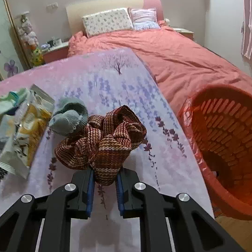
[request] Find the real distance, not the image one, between the grey-green sock located at x=69, y=117 and the point at x=9, y=101. [mm] Roughly is fine.
[reply] 182 millimetres
[request] Would you say the grey-green sock located at x=69, y=117 sits under 200 millimetres away from the camera? (yes/no)
[reply] yes
[request] Distance of the point at x=192, y=174 relative to the crumpled snack wrapper located at x=29, y=131 in mm? Roughly is fine.
[reply] 207 millimetres
[request] The point at x=90, y=131 and the crumpled snack wrapper located at x=29, y=131: which is further from the camera?
[reply] the crumpled snack wrapper located at x=29, y=131
[request] How far away from the viewer does the point at x=192, y=174 sit in mm? Roughly is fine.
[reply] 139 millimetres
[request] camera to the point at x=13, y=26 distance pls
[mm] Roughly is fine.
[reply] 1235 millimetres
